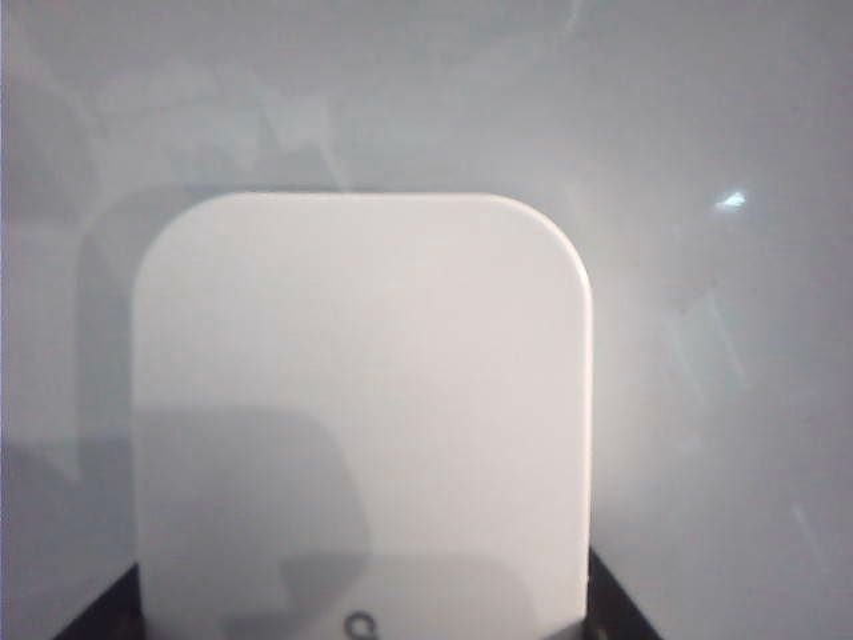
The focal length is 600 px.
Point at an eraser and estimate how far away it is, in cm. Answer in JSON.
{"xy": [359, 414], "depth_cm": 8.6}
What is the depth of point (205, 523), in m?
0.09
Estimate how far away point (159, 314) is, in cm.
8.5
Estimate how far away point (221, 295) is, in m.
0.09
